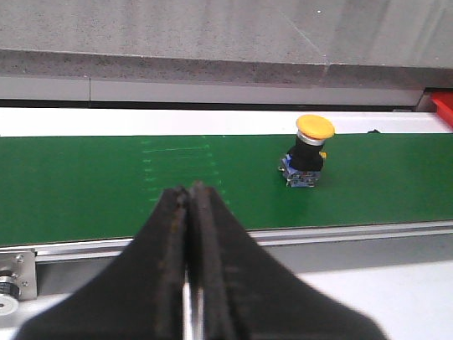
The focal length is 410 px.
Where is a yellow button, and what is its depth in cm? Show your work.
Position in the image: (316, 126)
Edge pixels: (298, 127), (333, 127)
Apparent size = 333 - 298 = 35 px
Actual size ≈ 3.6 cm
Distance from the camera = focal length × actual size / apparent size = 410 × 3.6 / 35 = 42.2 cm
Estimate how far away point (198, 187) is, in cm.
11.5
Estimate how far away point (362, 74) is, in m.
0.681
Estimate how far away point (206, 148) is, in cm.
47.7
